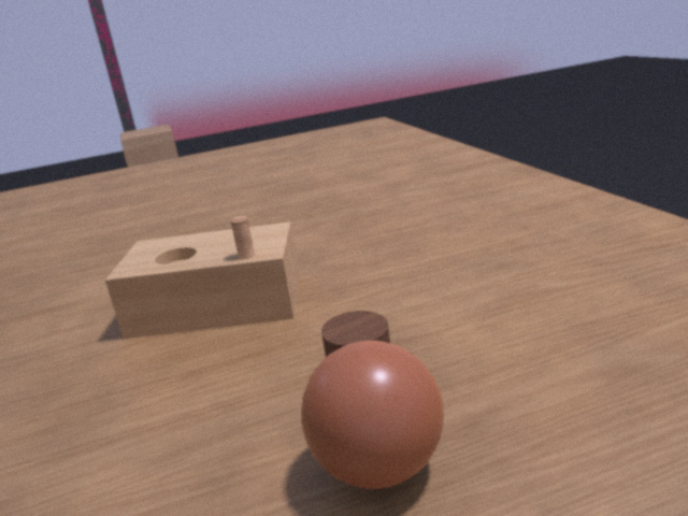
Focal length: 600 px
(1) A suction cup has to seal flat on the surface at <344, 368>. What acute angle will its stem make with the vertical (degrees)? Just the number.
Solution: 22
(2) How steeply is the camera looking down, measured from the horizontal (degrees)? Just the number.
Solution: 23
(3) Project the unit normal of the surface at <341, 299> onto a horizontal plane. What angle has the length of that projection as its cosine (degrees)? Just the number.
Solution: 90
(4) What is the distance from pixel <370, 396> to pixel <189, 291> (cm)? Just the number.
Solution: 22
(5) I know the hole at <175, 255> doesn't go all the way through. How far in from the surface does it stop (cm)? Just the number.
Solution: 1
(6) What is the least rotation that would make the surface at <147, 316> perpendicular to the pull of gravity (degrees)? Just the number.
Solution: 90
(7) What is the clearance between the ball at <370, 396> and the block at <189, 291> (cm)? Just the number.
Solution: 14
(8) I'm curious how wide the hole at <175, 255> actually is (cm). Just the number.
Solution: 3
